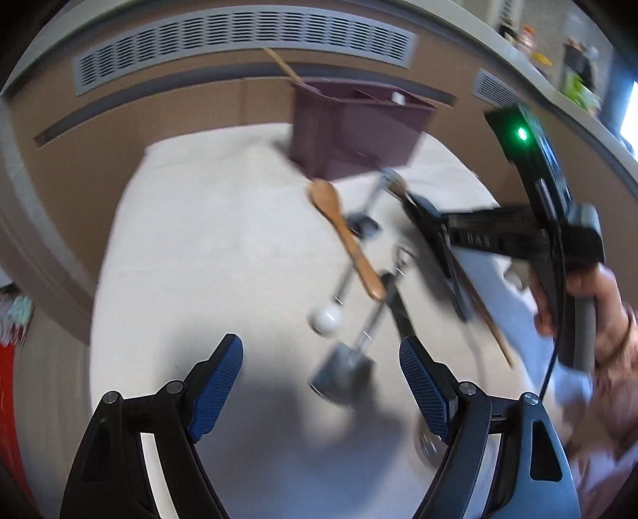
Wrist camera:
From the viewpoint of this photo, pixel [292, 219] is 8.9 inches away.
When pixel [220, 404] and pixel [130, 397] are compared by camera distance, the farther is pixel [130, 397].
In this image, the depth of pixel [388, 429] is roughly 5.2 inches.
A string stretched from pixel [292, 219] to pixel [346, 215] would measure 2.2 inches.
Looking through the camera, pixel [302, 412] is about 5.3 inches away.
